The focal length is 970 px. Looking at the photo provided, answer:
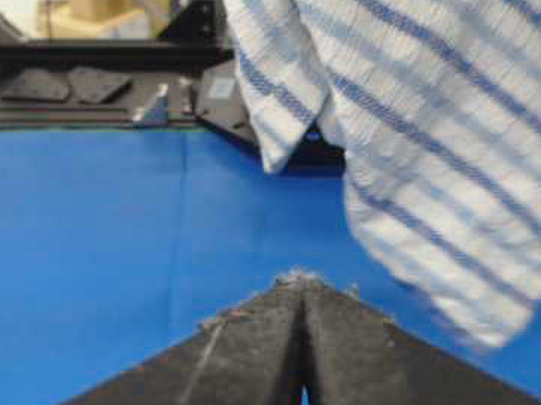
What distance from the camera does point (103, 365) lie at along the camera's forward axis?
0.558 m

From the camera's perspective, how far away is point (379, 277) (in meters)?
0.624

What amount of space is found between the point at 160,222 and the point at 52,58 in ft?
1.092

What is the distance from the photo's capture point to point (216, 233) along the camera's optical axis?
0.673 metres

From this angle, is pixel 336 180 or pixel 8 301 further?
pixel 336 180

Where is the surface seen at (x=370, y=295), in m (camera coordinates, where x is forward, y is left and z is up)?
(0.610, -0.063, -0.059)

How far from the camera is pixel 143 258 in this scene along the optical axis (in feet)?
2.135

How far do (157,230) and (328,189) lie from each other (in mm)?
131

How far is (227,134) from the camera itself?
77.5 centimetres

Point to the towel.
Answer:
[416,88]

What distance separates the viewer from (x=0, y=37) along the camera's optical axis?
957mm

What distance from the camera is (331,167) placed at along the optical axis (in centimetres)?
74.4

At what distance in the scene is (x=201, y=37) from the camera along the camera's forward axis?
37.53 inches

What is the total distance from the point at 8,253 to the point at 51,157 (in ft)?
0.436

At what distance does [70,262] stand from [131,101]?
26.1cm

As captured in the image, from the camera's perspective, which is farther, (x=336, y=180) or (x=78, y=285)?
(x=336, y=180)

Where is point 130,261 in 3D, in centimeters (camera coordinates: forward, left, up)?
(64.8, 9.3, -3.9)
